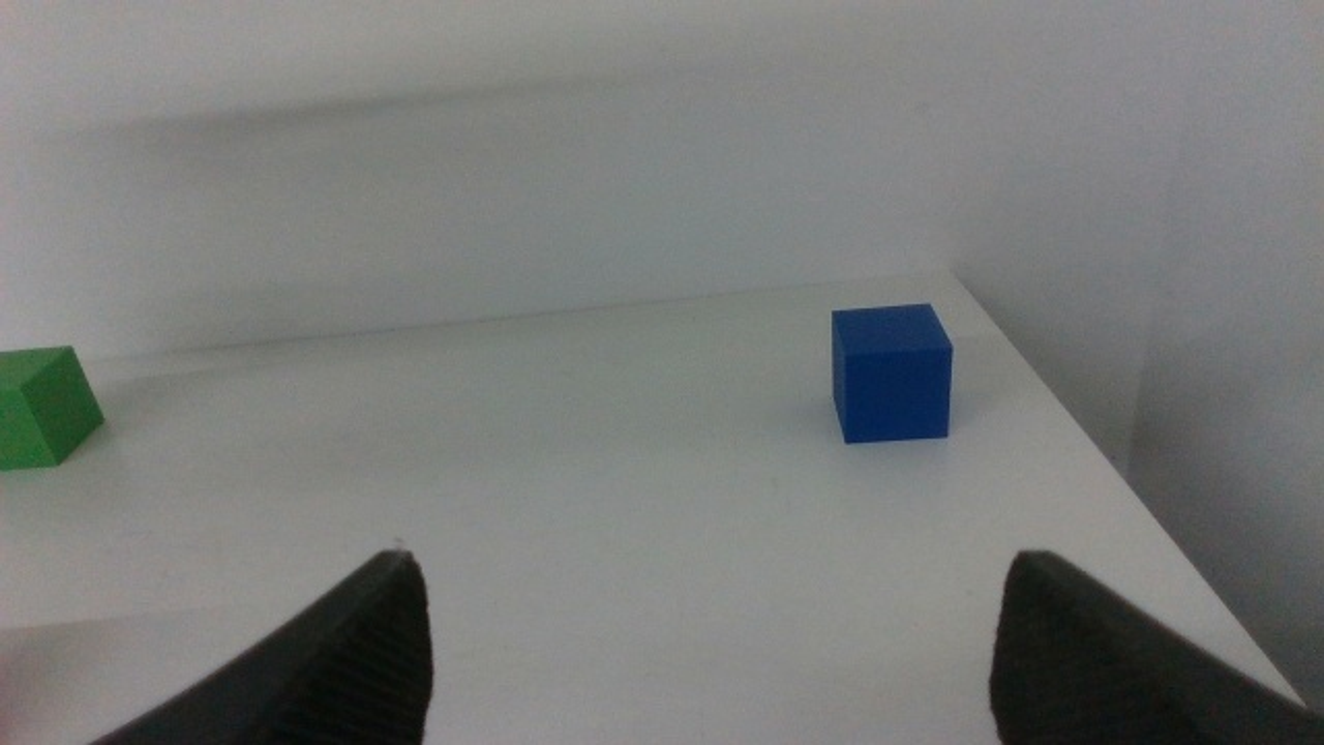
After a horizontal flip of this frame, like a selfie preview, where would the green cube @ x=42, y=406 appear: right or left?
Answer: right
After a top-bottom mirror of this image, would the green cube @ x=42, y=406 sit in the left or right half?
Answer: left
